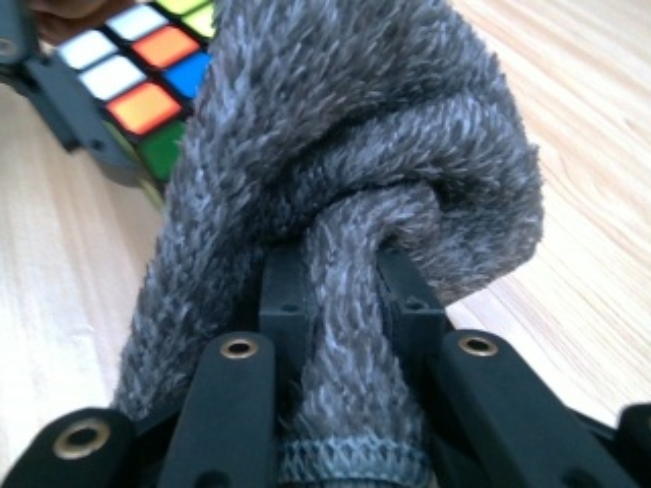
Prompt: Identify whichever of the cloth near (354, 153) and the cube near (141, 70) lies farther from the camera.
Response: The cube.

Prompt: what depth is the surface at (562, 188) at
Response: Approx. 256 millimetres.

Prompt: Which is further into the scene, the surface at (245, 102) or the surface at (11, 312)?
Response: The surface at (11, 312).

